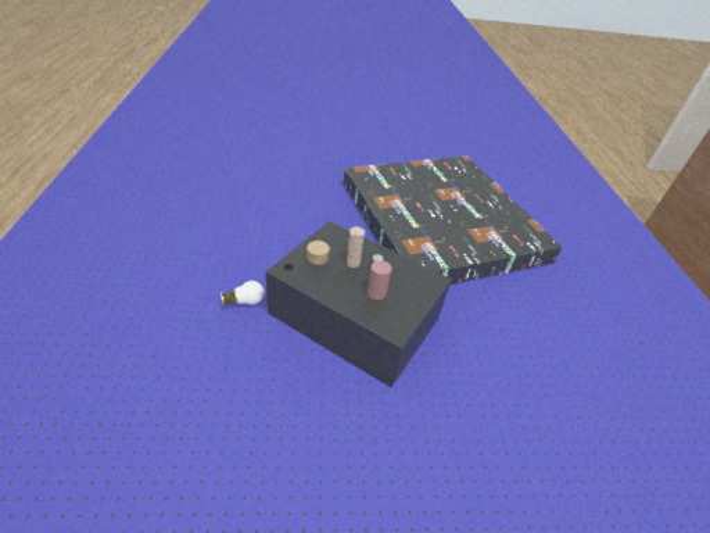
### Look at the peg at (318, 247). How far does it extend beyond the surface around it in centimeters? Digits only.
1.0

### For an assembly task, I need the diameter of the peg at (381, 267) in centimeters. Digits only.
1.4

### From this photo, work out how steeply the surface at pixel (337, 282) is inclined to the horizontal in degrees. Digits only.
0

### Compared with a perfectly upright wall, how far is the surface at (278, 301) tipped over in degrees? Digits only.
0

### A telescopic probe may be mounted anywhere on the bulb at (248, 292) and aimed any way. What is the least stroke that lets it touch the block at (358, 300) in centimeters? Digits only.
1.0

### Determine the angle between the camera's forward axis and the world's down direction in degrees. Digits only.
48

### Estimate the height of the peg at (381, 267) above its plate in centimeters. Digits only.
2.5

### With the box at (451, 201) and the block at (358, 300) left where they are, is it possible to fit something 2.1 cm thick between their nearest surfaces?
No

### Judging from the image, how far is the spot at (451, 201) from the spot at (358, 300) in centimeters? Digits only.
20.4

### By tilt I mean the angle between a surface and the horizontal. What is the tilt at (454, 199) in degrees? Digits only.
0

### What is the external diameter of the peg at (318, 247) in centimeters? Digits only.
1.7

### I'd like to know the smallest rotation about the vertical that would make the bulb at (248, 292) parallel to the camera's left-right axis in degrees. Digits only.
23

